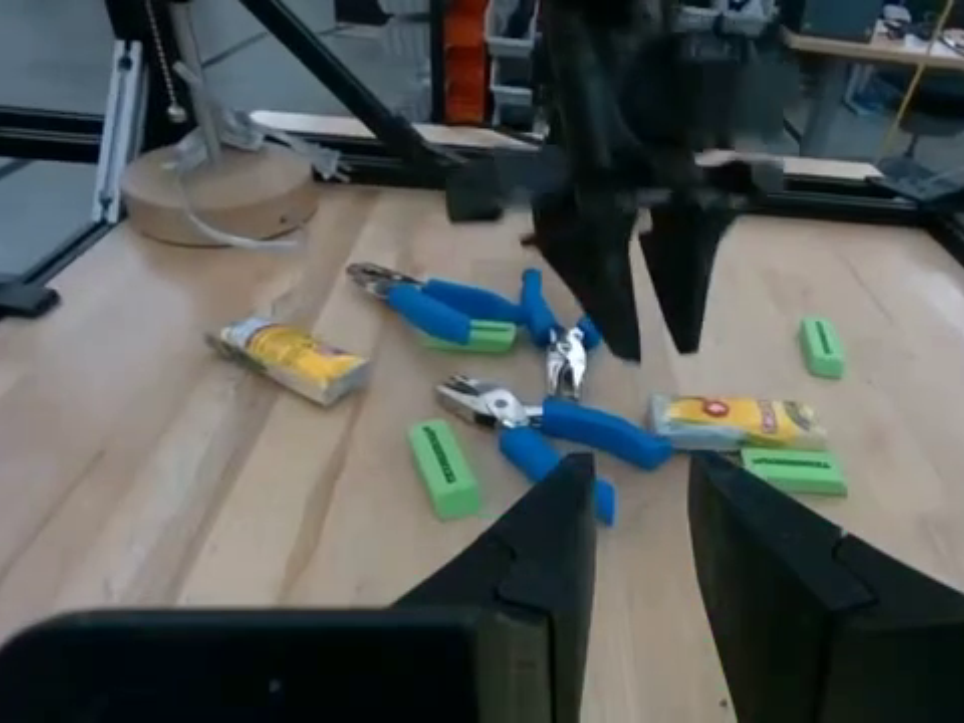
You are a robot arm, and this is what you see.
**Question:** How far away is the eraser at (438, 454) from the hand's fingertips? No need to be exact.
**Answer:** 23 cm.

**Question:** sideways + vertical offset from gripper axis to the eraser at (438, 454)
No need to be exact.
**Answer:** Left 8 cm / down 10 cm.

